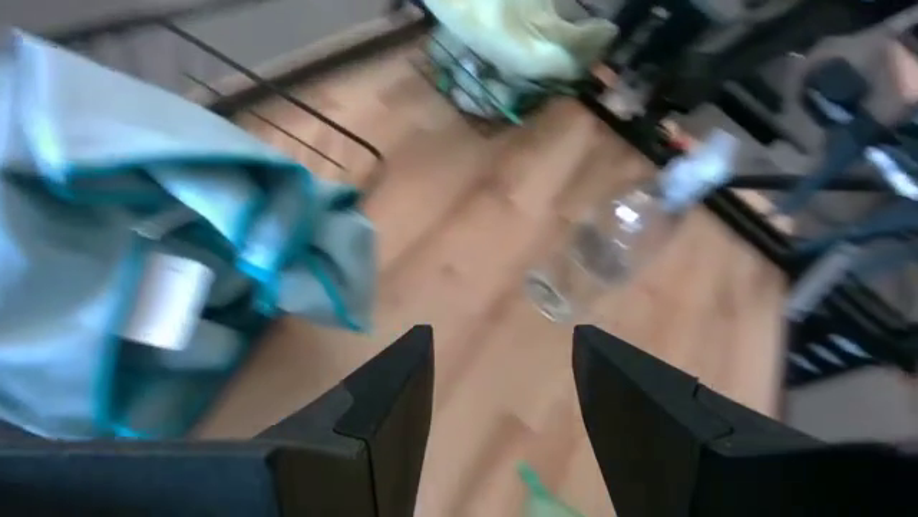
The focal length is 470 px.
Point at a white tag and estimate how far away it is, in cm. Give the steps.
Position in the image: (169, 300)
Endpoints: (153, 345), (184, 258)
Apparent span = √((184 - 153)² + (345 - 258)²) = 92 px
True span ≈ 5.1 cm
Depth = focal length × true span / apparent span = 470 × 5.1 / 92 = 26.1 cm
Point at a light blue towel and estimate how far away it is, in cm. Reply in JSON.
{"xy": [119, 155], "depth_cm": 22.0}
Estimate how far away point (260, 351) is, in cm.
38.3
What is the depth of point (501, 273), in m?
0.53
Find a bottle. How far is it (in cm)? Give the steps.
Position in the image: (623, 231)
Endpoints: (536, 303), (735, 139)
Apparent span = √((735 - 536)² + (303 - 139)²) = 258 px
True span ≈ 25.1 cm
Depth = focal length × true span / apparent span = 470 × 25.1 / 258 = 45.7 cm
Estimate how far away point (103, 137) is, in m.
0.22
